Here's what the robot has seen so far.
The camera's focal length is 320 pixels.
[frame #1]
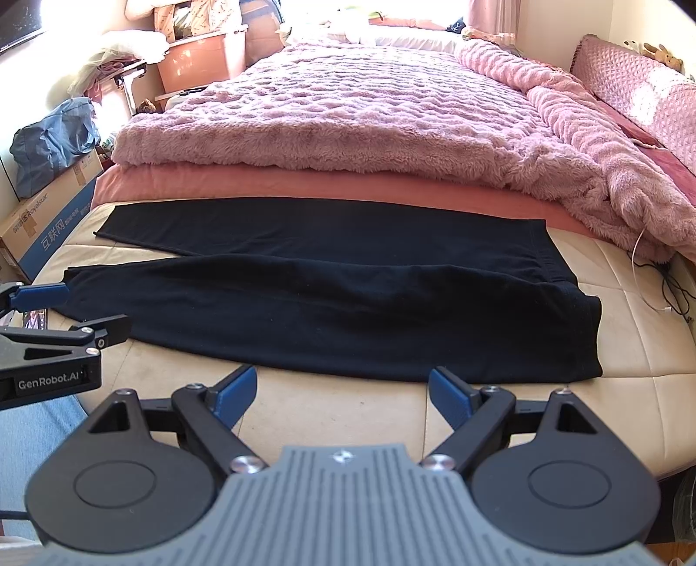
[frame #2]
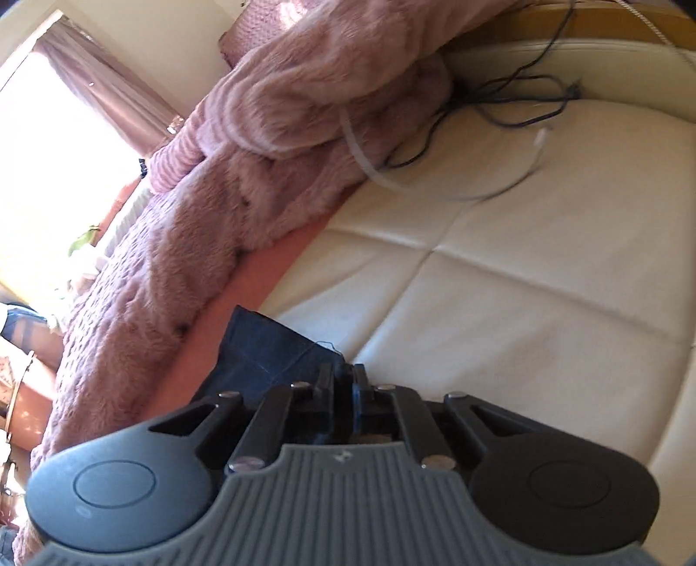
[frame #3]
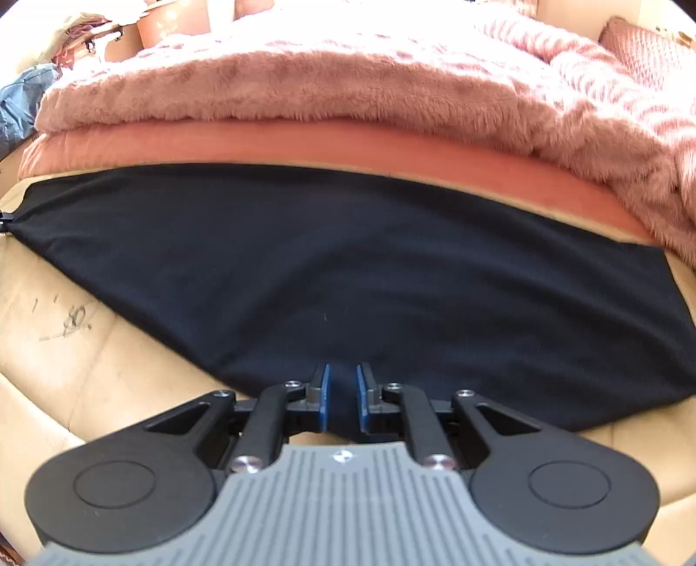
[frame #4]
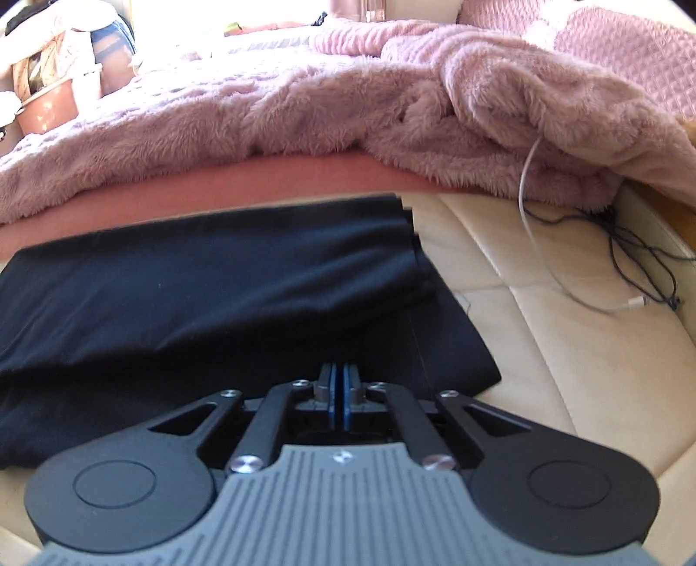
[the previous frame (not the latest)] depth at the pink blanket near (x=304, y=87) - 355mm
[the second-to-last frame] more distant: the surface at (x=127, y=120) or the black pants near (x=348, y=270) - the surface at (x=127, y=120)
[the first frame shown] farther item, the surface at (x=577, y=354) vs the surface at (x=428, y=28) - the surface at (x=428, y=28)
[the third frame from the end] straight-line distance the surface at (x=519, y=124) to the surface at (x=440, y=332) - 212mm
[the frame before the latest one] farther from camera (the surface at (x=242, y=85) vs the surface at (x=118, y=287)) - the surface at (x=242, y=85)
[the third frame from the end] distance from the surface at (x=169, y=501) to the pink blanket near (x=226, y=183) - 358mm
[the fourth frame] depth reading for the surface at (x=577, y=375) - 169mm
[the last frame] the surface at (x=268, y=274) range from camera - 191mm
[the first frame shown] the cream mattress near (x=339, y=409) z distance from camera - 366mm
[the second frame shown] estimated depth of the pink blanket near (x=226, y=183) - 343mm
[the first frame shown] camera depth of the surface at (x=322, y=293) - 451mm
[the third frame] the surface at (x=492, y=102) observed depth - 329mm
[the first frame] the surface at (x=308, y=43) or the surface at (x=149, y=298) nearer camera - the surface at (x=149, y=298)
